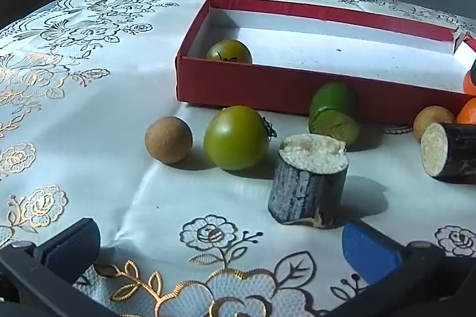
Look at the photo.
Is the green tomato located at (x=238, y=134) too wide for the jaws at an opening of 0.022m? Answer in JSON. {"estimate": true}
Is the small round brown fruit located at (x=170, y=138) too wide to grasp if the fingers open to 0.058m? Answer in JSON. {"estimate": false}
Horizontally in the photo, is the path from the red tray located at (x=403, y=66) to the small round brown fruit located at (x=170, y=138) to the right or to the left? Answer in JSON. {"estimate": "left"}
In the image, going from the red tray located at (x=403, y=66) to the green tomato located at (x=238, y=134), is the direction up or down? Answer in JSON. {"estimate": "down"}
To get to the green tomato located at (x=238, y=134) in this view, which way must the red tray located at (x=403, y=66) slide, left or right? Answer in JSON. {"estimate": "left"}
